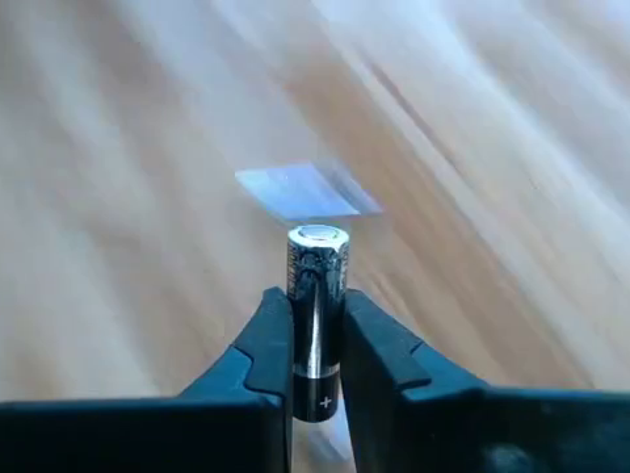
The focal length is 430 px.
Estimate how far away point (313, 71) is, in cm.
22.5
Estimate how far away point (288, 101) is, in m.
0.222
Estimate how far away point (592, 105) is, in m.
0.202
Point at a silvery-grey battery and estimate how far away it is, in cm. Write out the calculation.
Location: (316, 245)
Endpoints: (318, 225), (318, 421)
Apparent size = 421 − 225 = 196 px
True size ≈ 4.4 cm
Distance = focal length × true size ÷ apparent size = 430 × 4.4 ÷ 196 = 9.7 cm
